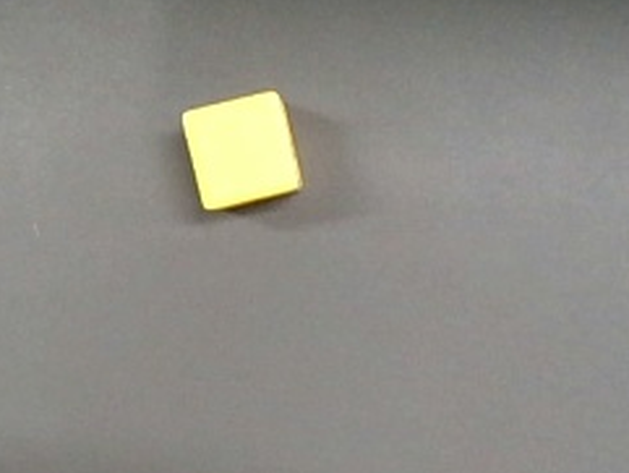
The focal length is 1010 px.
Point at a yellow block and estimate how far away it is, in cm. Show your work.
Pixel: (238, 139)
Opposite edges: (230, 99), (253, 198)
Size in the image = sqrt((253 - 230)**2 + (198 - 99)**2) = 102 px
True size ~ 5.0 cm
Depth = focal length * true size / size in the image = 1010 * 5.0 / 102 = 49.5 cm
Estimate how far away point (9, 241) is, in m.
0.573
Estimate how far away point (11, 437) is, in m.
0.593
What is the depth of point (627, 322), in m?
0.560
